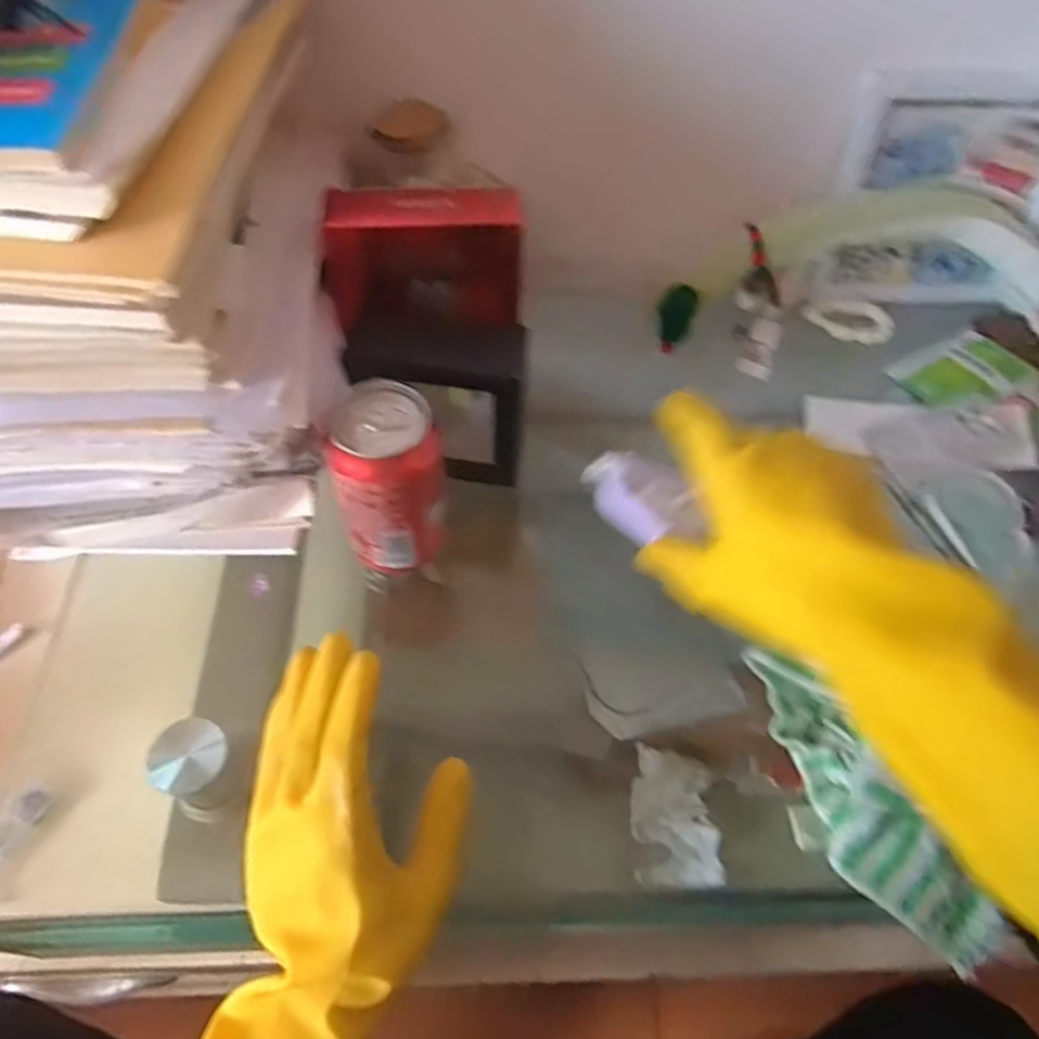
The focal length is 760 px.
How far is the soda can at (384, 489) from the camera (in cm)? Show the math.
Opposite edges: (372, 380), (402, 574)
True size ≈ 11.6 cm
Size in the image = √((402 − 372)² + (574 − 380)²) = 196 px
Distance from the camera = focal length × true size ÷ size in the image = 760 × 11.6 ÷ 196 = 45.0 cm
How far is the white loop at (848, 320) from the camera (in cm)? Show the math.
Opposite edges: (802, 314), (895, 328)
True size ≈ 7.8 cm
Size in the image = √((895 − 802)² + (328 − 314)²) = 94 px
Distance from the camera = focal length × true size ÷ size in the image = 760 × 7.8 ÷ 94 = 63.1 cm
